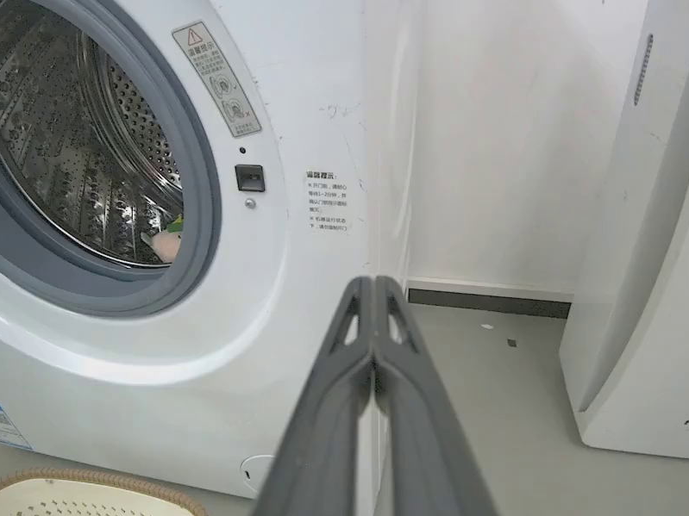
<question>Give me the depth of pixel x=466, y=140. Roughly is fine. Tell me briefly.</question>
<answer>775mm from the camera.</answer>
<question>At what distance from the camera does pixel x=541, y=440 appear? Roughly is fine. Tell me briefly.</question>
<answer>655mm from the camera.</answer>
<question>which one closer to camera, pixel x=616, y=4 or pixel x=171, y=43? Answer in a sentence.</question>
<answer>Pixel x=171, y=43 is in front.</answer>
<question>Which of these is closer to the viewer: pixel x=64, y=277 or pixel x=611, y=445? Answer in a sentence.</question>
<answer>It's pixel x=64, y=277.</answer>
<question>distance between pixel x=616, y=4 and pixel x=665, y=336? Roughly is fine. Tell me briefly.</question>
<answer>Around 508mm.</answer>
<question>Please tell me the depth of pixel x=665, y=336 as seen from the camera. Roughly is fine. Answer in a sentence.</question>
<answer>It's about 480mm away.</answer>
